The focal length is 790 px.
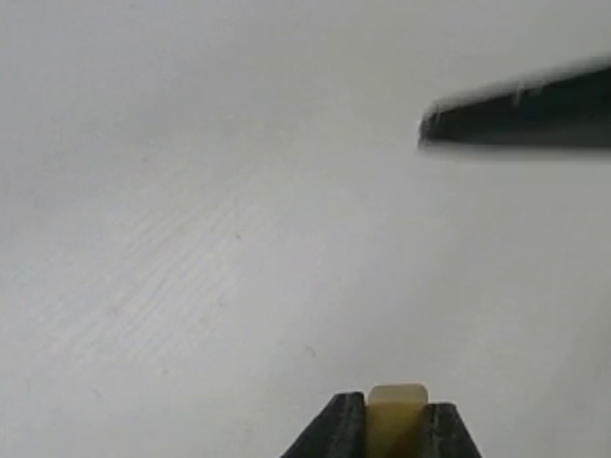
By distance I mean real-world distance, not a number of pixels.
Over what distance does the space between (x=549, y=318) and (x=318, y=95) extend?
19.4 cm

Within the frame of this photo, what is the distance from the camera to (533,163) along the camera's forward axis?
1.651 feet

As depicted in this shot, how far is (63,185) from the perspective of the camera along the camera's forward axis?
0.366m

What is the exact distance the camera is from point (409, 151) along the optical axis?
0.460 meters

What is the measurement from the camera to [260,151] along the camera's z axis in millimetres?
416

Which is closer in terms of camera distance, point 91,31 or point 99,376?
point 99,376

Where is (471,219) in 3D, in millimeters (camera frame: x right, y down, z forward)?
(100, -6, 467)

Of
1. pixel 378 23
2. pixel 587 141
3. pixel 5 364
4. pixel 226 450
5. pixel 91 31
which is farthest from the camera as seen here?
pixel 378 23

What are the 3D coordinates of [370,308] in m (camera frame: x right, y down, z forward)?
(0.035, 0.042, 0.418)

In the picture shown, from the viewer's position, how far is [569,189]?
0.513 m

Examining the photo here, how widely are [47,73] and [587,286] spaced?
33.6 centimetres

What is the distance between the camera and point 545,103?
151mm

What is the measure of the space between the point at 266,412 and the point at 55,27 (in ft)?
0.658

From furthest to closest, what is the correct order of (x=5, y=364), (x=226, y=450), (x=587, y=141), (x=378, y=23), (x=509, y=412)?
(x=378, y=23) > (x=509, y=412) > (x=226, y=450) > (x=5, y=364) > (x=587, y=141)

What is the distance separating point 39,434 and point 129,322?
61mm

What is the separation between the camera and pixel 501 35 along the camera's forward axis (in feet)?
1.714

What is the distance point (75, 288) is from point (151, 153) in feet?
0.246

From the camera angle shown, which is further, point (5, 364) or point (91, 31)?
point (91, 31)

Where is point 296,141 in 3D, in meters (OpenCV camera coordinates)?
(-0.003, -0.045, 0.427)

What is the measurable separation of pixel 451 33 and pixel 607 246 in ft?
0.574

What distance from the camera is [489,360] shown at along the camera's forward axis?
444 millimetres

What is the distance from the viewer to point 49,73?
1.243ft

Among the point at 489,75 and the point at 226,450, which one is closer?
the point at 226,450
